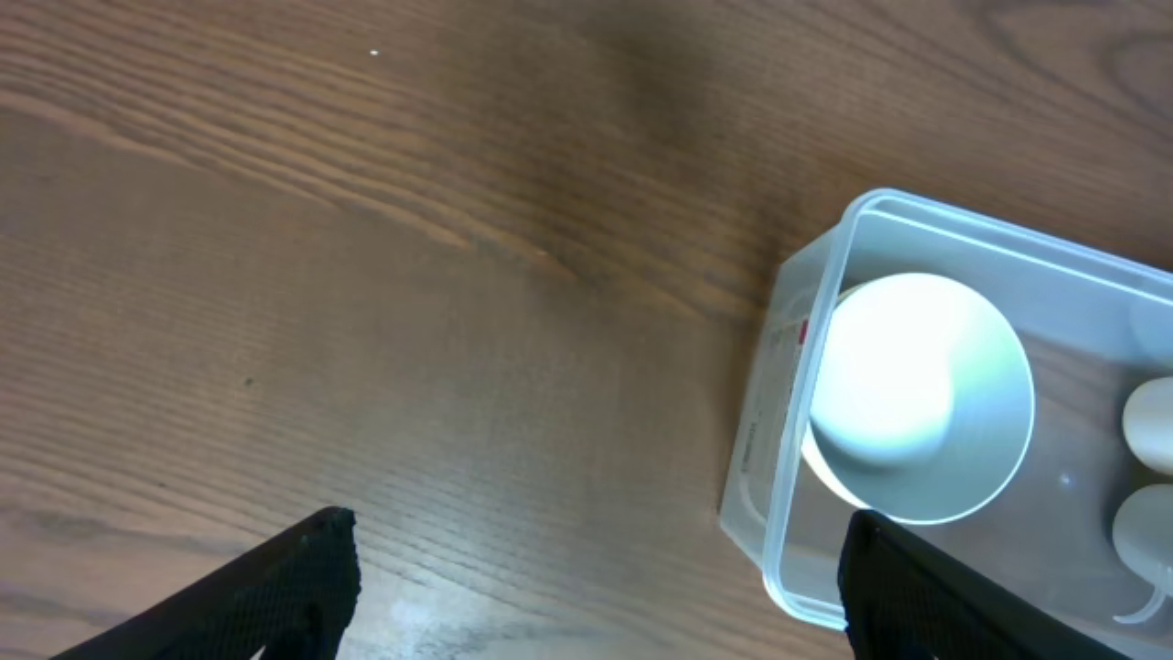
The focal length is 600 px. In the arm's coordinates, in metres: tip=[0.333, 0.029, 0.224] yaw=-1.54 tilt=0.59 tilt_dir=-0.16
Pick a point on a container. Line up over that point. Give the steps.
Container: at (1085, 301)
Spot straight below the gripper: (535, 443)
Offset right in the picture ≈ 0.275 m
Offset up in the picture ≈ 0.077 m
Picture right, in the arm's axes = (cos(yaw), sin(yaw)) = (cos(-1.54), sin(-1.54)) = (0.031, -1.000)
Picture up, in the arm's axes = (-sin(yaw), cos(yaw)) = (1.000, 0.031)
Move = offset right × picture right + offset up × picture up = 0.275 × (0.031, -1.000) + 0.077 × (1.000, 0.031) = (0.086, -0.273) m
New position = tip + move = (0.333, 0.029) + (0.086, -0.273) = (0.419, -0.244) m
Distance to move = √(0.086² + (-0.273)²) = 0.286 m
Lined up to begin with (within 0.02 m)? 0.286 ≥ 0.02, so no
